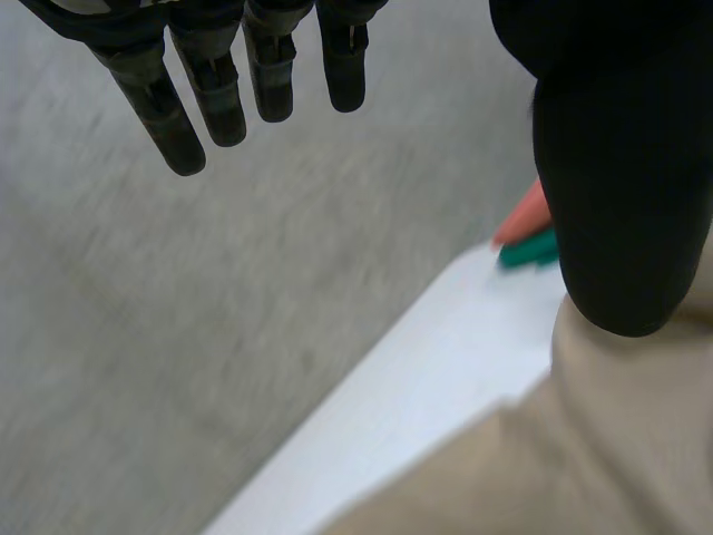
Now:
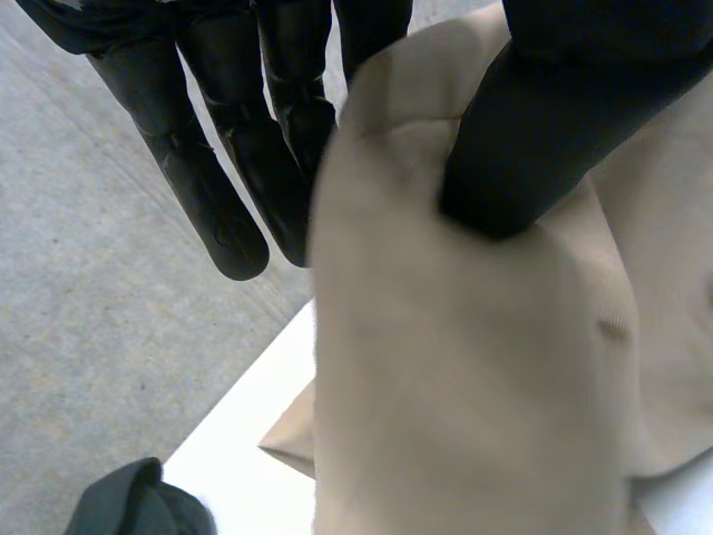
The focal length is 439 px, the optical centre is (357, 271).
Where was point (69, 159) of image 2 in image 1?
[24, 308]
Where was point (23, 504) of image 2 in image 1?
out of view
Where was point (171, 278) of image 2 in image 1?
[111, 437]
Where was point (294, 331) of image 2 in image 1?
[245, 503]
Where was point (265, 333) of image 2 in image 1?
[213, 504]
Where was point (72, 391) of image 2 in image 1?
out of view
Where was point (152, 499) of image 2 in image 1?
out of view
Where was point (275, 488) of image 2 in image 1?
out of view
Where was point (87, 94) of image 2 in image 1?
[59, 245]
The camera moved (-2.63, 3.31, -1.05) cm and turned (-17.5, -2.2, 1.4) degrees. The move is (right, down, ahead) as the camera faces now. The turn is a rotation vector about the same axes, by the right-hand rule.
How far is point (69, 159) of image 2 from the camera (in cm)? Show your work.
Same point in image 1: (24, 308)
Lens distortion: small
Corrected for the turn = (24, 308) rotated by (17.5, 2.2, -1.4) degrees = (43, 181)
Shift in x = 43 - 69 = -26 px
Pixels from centre = 43 - 357 = -314 px
Depth = (focal length * move right - pixels from centre * move ahead) / shift = (439 * (-2.63) - (-314) * (-1.05)) / (-26) = (-1154.57 - 329.7) / (-26) = -1484.27 / (-26) = 57.1 cm
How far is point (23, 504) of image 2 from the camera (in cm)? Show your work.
Same point in image 1: out of view, so can't triangulate
Depth by eye ≈ 55.4 cm
